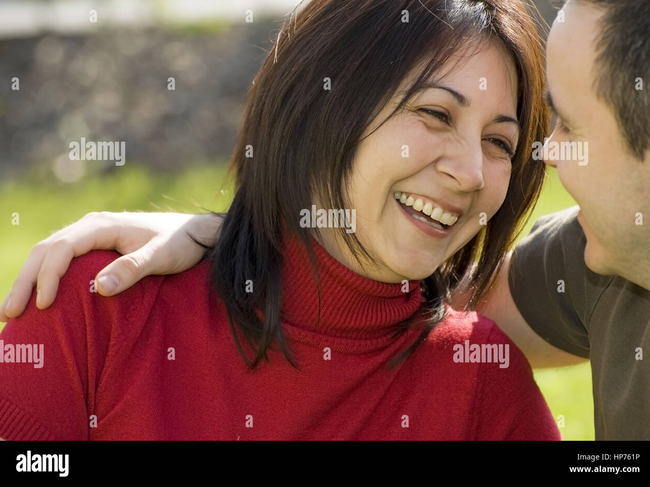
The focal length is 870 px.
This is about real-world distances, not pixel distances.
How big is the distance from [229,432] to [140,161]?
20.6ft

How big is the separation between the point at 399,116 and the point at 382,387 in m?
0.80

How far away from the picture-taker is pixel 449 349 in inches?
105

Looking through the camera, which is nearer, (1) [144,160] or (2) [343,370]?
(2) [343,370]

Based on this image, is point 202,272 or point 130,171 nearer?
point 202,272

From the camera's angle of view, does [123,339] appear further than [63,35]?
No

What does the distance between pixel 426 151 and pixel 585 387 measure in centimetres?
231

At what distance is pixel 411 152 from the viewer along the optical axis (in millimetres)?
2359

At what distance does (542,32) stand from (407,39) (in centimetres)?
58

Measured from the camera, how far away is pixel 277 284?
8.31 ft

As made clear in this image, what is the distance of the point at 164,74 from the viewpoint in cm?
889

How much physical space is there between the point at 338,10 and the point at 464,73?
420 mm

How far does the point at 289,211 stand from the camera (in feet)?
8.38

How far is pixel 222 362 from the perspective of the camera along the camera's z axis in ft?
8.08

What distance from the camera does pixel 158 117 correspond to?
28.2 ft

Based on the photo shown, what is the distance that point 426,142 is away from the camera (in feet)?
7.75

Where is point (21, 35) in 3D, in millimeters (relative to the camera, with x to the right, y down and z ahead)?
(-3296, -2257, 9417)

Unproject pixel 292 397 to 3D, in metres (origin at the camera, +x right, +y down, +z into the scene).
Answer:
(-0.09, 0.44, 2.47)

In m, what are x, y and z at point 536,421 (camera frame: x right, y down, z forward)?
(0.64, 0.54, 2.64)

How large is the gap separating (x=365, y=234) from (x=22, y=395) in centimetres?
101
